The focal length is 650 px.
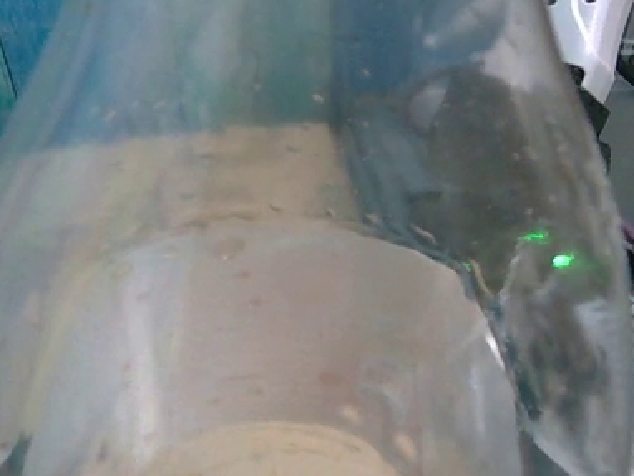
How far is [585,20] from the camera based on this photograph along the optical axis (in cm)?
31.5

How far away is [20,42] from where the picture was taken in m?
0.590

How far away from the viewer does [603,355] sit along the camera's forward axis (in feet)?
1.213

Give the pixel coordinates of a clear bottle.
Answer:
(282, 201)

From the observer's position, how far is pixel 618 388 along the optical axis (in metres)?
0.362

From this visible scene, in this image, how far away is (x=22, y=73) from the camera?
0.610 metres

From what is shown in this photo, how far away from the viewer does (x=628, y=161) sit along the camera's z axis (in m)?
0.563
